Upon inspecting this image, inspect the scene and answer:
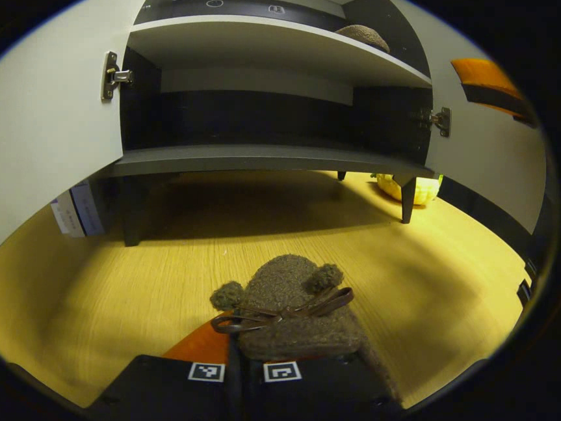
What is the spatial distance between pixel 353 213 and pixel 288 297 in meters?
0.285

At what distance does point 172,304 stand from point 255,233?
0.153 m

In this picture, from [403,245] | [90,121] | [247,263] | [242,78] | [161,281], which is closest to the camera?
[90,121]

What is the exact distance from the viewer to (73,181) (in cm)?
8.2

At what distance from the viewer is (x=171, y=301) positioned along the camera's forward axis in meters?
0.154

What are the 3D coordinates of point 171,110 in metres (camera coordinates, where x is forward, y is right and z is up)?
(0.356, -0.225, 0.251)

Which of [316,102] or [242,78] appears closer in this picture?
[242,78]

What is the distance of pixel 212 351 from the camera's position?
0.257 feet

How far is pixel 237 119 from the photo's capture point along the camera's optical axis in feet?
1.333

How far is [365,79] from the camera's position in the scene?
34.3 centimetres

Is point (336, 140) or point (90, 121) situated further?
point (336, 140)

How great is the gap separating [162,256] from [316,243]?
197mm

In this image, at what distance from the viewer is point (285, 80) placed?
393mm

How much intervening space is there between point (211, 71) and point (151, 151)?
31.7 cm

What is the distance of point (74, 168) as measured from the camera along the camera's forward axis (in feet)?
0.268

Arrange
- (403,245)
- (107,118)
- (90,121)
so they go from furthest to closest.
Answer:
(403,245) > (107,118) > (90,121)

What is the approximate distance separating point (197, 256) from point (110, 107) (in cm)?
20.4

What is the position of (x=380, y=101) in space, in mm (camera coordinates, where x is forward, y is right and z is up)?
(368, 238, 273)

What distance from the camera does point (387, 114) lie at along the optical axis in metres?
0.355

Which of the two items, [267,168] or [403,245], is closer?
[267,168]

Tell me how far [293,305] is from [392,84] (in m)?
0.475

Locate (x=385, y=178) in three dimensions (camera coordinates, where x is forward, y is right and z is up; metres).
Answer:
(0.470, 0.267, 0.089)

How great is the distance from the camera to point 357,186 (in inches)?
20.35
